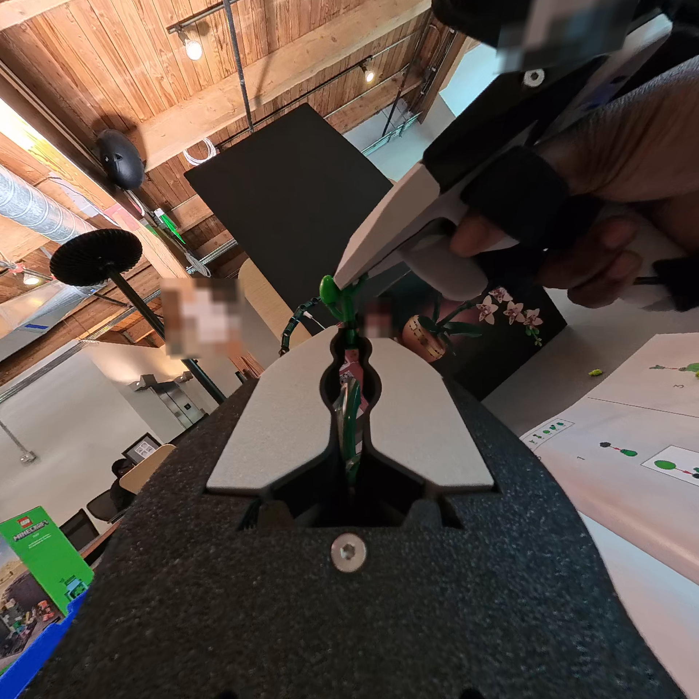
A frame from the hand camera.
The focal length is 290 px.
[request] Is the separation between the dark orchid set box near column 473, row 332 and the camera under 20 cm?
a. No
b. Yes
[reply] a
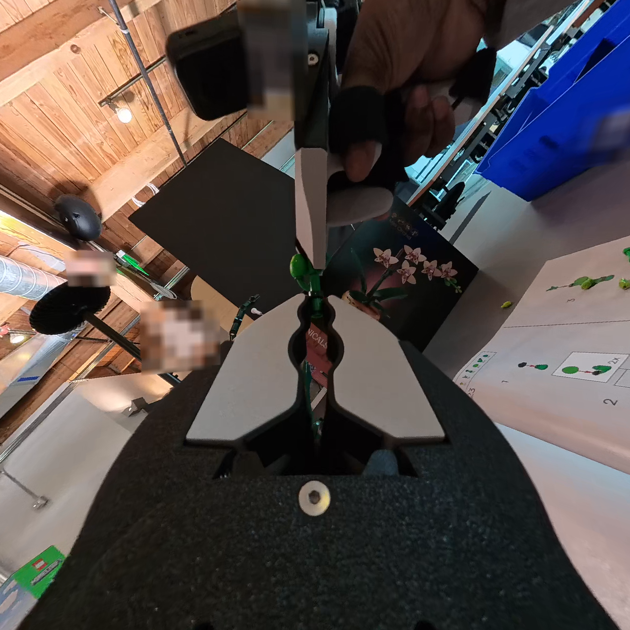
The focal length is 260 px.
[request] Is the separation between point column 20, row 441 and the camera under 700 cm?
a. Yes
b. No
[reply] a
